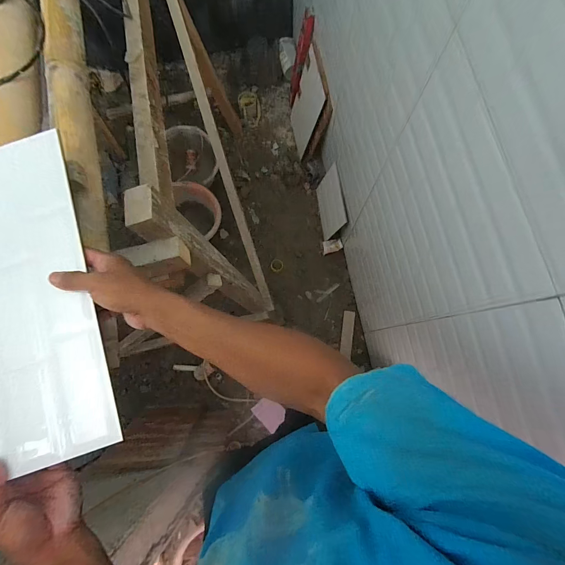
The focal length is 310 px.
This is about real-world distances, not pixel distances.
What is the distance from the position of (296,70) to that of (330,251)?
0.795 metres

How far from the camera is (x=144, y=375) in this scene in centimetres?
123.3

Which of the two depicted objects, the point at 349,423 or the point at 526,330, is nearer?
the point at 349,423

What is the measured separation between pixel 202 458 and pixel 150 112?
3.225ft

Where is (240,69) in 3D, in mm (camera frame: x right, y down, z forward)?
(-217, -1109, 1616)

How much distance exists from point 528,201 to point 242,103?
1435 millimetres

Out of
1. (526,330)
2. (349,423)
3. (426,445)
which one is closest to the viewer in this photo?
(426,445)

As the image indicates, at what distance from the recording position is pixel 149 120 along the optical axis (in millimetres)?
623

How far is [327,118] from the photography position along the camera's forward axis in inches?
47.04

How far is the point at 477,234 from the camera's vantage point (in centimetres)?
47.3

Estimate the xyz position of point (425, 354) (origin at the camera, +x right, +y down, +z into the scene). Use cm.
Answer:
(35.2, 17.8, 74.8)

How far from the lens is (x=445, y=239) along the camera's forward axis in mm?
567

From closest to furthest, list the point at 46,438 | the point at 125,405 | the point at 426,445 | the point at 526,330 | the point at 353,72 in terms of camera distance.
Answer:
1. the point at 426,445
2. the point at 46,438
3. the point at 526,330
4. the point at 353,72
5. the point at 125,405

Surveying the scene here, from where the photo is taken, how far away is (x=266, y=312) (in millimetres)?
1098

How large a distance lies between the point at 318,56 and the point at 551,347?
3.935 ft

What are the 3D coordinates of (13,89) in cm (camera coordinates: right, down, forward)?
(-44.0, -31.6, 51.6)

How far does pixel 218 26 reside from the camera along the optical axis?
1.494 metres

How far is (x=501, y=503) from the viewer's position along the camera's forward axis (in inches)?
6.46

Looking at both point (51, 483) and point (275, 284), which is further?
point (275, 284)

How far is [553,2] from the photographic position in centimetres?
30.5

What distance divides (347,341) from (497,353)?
2.789ft

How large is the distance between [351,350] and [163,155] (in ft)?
3.334

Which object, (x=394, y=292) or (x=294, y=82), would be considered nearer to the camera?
(x=394, y=292)
